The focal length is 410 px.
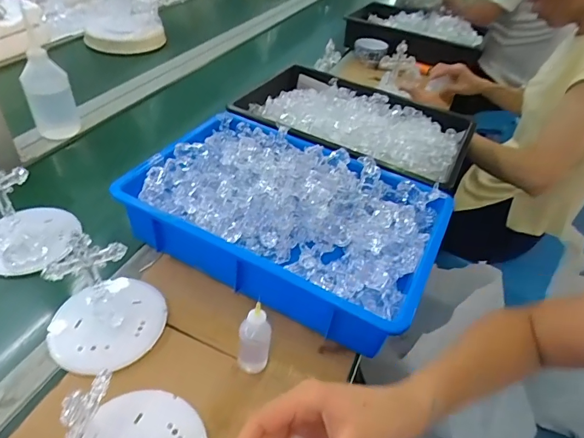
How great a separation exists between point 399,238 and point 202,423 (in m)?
0.322

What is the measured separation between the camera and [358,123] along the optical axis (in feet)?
2.395

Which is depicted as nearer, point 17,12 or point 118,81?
point 17,12

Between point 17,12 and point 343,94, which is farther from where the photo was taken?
point 17,12

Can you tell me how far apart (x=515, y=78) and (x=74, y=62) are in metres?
1.504

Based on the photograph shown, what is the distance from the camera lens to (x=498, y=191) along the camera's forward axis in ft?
3.069

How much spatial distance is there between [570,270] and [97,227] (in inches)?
62.71

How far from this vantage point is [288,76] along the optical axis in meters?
0.881

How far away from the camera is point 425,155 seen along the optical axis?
2.268ft

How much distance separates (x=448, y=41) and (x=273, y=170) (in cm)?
79.0

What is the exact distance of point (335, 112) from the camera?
772mm

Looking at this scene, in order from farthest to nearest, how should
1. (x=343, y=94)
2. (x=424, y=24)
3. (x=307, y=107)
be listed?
(x=424, y=24) → (x=343, y=94) → (x=307, y=107)

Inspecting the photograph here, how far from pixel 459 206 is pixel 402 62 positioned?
37.1cm

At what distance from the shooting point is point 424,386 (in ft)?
1.030

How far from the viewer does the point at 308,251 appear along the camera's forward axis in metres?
0.552

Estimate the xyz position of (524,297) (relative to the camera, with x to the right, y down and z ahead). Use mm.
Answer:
(574, 193, 1013)

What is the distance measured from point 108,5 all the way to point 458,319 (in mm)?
1350

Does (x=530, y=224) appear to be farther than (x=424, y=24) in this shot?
No

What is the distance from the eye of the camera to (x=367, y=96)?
83.6cm

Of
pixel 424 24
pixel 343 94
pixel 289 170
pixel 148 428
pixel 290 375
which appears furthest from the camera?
pixel 424 24

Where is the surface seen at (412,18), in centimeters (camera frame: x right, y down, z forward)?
(37.6, -62.5, 127.7)

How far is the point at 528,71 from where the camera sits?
1.561 metres

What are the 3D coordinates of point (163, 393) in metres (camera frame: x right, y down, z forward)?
(-0.136, 0.185, 0.434)
